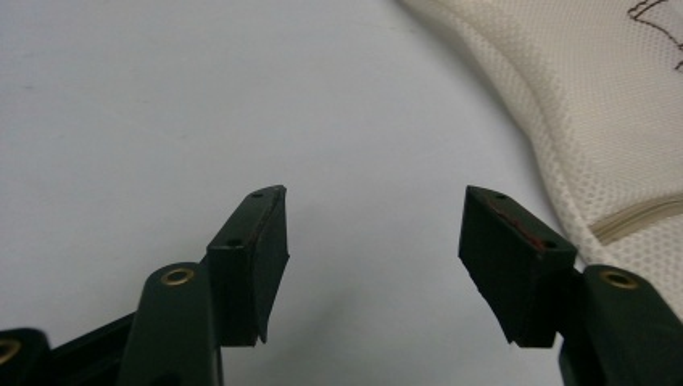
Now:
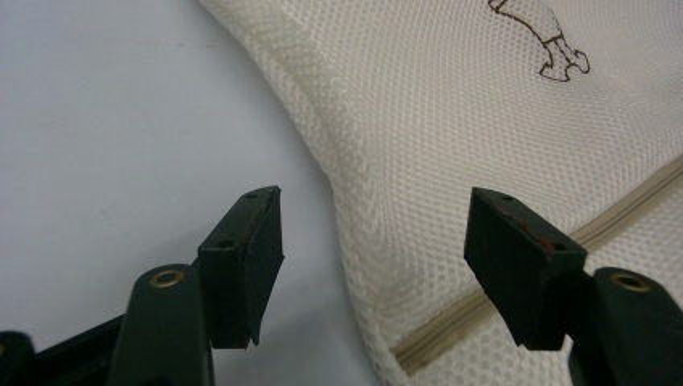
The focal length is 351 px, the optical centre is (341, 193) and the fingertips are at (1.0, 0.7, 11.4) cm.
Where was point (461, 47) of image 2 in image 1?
[605, 44]
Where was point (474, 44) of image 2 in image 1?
[616, 42]
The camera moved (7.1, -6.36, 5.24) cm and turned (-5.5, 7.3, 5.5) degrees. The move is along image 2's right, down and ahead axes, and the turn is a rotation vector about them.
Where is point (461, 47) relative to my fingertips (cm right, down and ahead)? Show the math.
In image 1: (605, 44)
Lens distortion: small
Without the rotation = (605, 44) rotated by (5.5, -7.3, -5.5) degrees = (535, -6)
Parallax in x = 535 - 461 = 74 px
Pixels from centre = 535 - 341 = 194 px
Depth = (focal length * move right - pixels from centre * move ahead) / parallax = (351 * 7.1 - 194 * 5.24) / 74 = (2492.1 - 1016.56) / 74 = 1475.54 / 74 = 19.9 cm
Right of the camera ≈ 6.9 cm
Down from the camera ≈ -8.4 cm
From the fingertips = (right, down, depth) - fingertips = (6.9, -8.4, 19.9) - (1.0, 0.7, 11.4) = (5.9, -9.1, 8.5) cm
Would the fingertips close on that exact spot? no
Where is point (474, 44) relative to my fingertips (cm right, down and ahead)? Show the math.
In image 1: (616, 42)
Lens distortion: small
Without the rotation = (616, 42) rotated by (5.5, -7.3, -5.5) degrees = (545, -8)
Parallax in x = 545 - 474 = 71 px
Pixels from centre = 545 - 341 = 204 px
Depth = (focal length * move right - pixels from centre * move ahead) / parallax = (351 * 7.1 - 204 * 5.24) / 71 = (2492.1 - 1068.96) / 71 = 1423.14 / 71 = 20.0 cm
Right of the camera = (x - centre x) * depth / focal length = (474 - 341) * 20.0 / 351 = 7.6 cm
Down from the camera = (y - centre y) * depth / focal length = (44 - 193) * 20.0 / 351 = -8.5 cm
From the fingertips = (right, down, depth) - fingertips = (7.6, -8.5, 20.0) - (1.0, 0.7, 11.4) = (6.6, -9.2, 8.6) cm
Would the fingertips close on that exact spot? no
